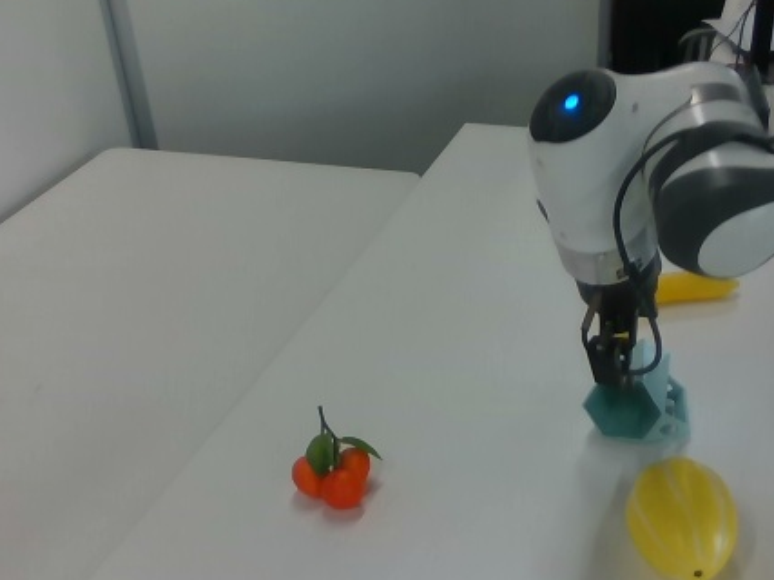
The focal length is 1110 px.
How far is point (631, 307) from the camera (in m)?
1.001
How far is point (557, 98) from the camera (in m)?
0.845
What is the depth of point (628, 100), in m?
0.828
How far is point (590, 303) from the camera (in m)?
1.013
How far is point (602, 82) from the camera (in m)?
0.831
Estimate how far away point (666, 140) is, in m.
0.839
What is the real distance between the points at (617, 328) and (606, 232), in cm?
13.9
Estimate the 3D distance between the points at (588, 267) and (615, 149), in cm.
13.0
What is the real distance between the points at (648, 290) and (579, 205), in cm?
15.6
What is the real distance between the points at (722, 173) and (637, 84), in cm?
10.3
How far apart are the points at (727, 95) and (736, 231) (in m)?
0.121
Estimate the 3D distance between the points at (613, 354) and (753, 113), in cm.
25.3
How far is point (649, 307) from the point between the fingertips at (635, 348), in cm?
4.5
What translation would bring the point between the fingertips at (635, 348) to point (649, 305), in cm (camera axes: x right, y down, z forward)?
1.4, -4.4, -0.4
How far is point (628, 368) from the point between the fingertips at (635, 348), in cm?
6.8
